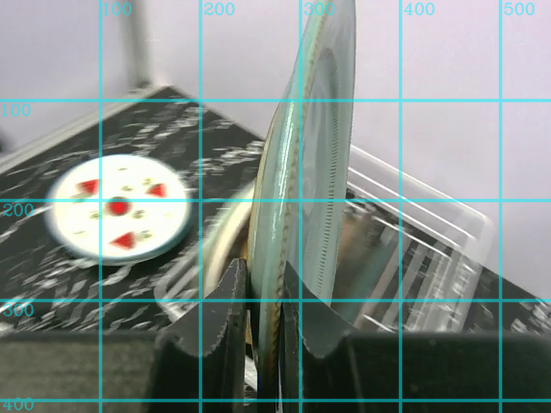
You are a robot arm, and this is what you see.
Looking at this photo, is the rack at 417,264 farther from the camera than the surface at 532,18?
Yes.
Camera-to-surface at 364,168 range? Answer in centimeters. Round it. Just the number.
68
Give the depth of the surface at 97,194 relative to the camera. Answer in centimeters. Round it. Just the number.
59
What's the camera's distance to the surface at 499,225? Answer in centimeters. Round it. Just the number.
61
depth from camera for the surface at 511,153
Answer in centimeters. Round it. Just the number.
53
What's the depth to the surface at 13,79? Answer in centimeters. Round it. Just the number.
65
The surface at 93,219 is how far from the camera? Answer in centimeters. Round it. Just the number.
56
